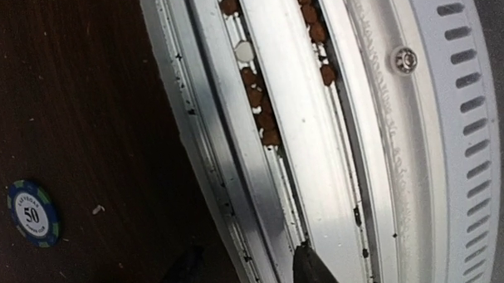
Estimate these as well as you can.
sideways move needed to align with the blue-green poker chip near (34, 215)?
It comes to 11.6 cm to the left.
How much more must the gripper move forward for its fingers to be level with the blue-green poker chip near (34, 215)?
The blue-green poker chip near (34, 215) is 1.7 cm ahead.
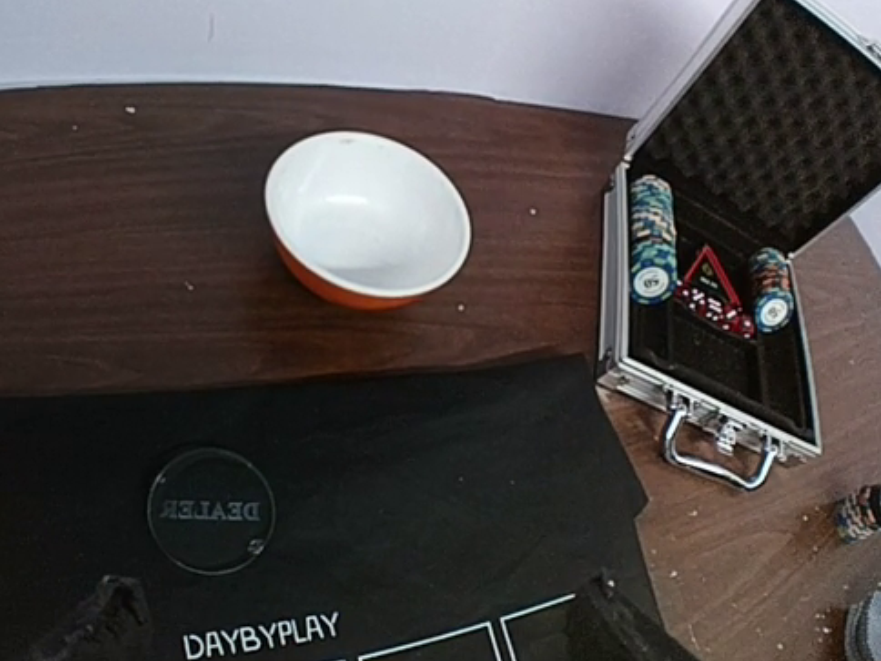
sideways move needed to align with the metal case near (732, 425)?
It comes to 25.3 cm to the right.
How much more must the gripper move forward for its fingers to be level with the metal case near (732, 425)?
The metal case near (732, 425) is 23.0 cm ahead.
